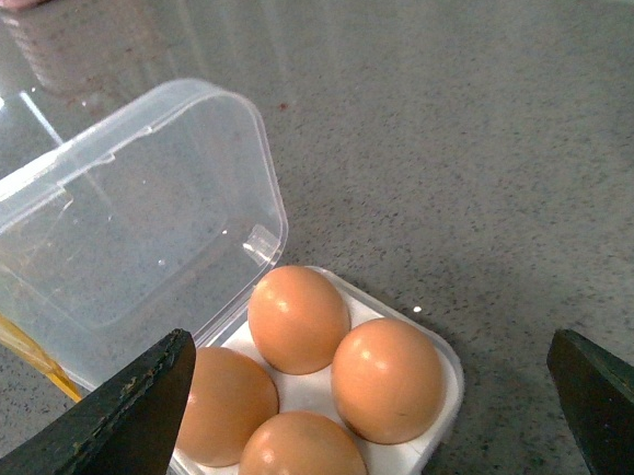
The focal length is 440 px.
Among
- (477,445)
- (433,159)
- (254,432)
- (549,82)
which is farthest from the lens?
(549,82)

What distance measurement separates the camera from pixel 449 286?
213 mm

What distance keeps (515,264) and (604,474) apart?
5.54 inches

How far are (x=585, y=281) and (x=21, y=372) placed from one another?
11.44 inches

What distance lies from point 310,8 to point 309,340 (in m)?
0.471

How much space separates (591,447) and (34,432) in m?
0.234

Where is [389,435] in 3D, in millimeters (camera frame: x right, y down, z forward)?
(23, 63, 138)

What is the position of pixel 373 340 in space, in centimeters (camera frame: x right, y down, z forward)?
(1.9, 3.4, 14.3)

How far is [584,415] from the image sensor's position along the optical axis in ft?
0.280

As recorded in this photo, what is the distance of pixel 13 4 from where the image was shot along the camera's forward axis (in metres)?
0.724

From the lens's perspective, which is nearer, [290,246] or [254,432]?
[254,432]

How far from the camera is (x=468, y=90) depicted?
32.3 centimetres

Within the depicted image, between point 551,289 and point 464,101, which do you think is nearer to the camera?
point 551,289

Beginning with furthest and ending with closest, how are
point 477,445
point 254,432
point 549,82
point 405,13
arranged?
point 405,13 → point 549,82 → point 477,445 → point 254,432

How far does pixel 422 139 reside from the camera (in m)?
0.297

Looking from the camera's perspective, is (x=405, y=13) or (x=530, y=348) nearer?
(x=530, y=348)

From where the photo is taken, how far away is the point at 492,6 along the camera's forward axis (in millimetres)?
407

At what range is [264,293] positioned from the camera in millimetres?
169

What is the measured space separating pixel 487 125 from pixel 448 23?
17.3 centimetres

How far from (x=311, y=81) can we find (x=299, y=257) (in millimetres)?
206

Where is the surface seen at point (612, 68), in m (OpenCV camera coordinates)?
(0.206, -0.118, 0.298)

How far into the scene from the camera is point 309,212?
276 mm

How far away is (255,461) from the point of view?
0.411ft
